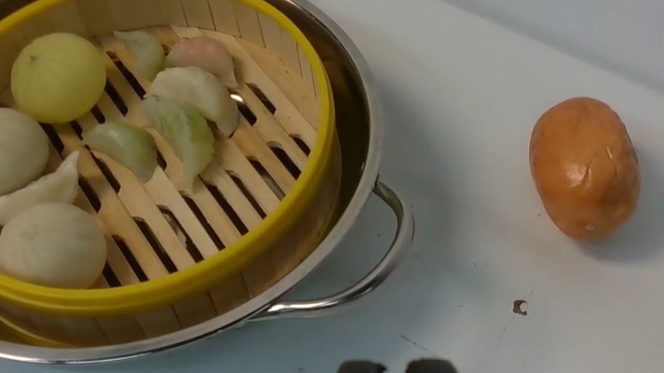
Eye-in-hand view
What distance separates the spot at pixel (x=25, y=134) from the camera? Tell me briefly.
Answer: It's 18.4 in away.
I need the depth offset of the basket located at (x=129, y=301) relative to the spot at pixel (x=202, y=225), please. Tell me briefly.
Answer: Looks like -2.4 in.
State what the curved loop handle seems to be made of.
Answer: Shiny metal, probably stainless steel.
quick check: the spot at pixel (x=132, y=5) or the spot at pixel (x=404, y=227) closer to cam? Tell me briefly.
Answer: The spot at pixel (x=404, y=227).
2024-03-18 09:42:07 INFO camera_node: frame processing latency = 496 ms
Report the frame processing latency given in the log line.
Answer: The frame processing latency is 496 ms.
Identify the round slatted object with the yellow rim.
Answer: It is a steamer basket.
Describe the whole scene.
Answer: A round steamer with a yellow rim sits in a shiny metal pan on a pale surface, holding several buns and dumplings in white, green, yellow and pink tones. To the right, a glossy orange-brown rounded item lies by itself on the surface. Two dark tips, probably part of a gripper, show at the bottom edge.
